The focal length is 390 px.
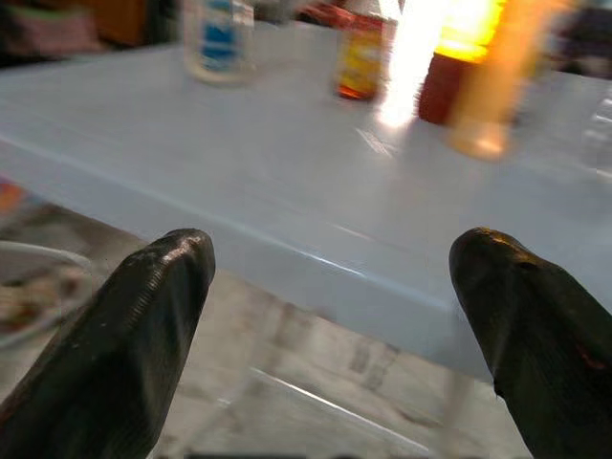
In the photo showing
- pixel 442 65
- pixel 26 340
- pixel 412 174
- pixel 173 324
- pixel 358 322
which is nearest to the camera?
pixel 173 324

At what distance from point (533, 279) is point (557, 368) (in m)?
0.02

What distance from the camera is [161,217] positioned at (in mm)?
262

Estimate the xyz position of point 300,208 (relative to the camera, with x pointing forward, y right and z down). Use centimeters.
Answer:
(26.3, -0.5, -1.4)

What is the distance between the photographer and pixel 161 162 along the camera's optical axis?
295 millimetres

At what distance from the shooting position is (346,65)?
1.465 feet

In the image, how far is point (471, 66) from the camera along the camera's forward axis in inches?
15.11

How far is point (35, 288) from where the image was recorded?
1.02 meters

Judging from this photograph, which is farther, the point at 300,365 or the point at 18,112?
the point at 300,365

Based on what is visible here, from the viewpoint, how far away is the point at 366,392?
37.56 inches

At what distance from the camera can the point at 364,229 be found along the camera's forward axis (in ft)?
0.82

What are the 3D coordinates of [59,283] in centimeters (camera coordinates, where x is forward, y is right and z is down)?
(102.8, -65.8, 14.4)

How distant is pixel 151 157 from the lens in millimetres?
299

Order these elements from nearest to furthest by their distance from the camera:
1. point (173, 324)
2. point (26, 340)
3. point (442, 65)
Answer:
point (173, 324), point (442, 65), point (26, 340)

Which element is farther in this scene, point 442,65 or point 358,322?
point 442,65

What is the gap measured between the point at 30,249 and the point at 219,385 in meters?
0.55

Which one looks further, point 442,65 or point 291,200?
point 442,65

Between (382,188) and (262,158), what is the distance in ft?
0.32

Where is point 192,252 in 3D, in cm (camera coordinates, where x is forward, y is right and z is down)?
(8.8, -2.6, 0.5)

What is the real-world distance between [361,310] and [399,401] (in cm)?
83.4

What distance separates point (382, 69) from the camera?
1.464 ft

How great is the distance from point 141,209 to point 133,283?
0.22 m

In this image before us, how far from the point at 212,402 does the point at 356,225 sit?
79.3cm
